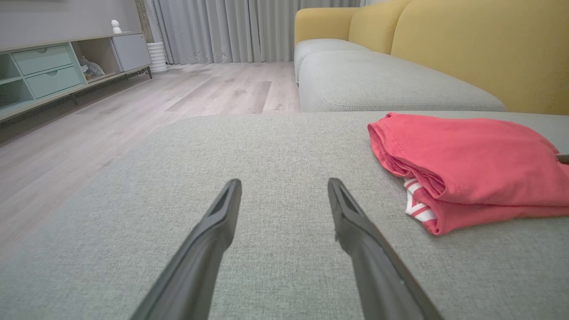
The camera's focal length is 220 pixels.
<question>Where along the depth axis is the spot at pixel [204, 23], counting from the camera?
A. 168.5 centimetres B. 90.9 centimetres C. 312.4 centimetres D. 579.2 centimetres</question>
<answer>C.</answer>
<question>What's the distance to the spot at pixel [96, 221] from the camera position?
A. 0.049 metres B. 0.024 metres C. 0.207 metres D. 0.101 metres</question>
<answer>C.</answer>
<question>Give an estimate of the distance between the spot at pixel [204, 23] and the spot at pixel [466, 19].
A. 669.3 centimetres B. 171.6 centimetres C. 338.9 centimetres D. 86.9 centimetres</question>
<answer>C.</answer>
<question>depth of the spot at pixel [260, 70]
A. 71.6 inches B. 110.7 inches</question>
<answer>B.</answer>
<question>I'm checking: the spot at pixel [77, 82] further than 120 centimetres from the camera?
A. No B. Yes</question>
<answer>B.</answer>
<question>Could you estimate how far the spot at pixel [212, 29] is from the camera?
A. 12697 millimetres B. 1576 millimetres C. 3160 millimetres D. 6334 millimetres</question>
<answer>C.</answer>
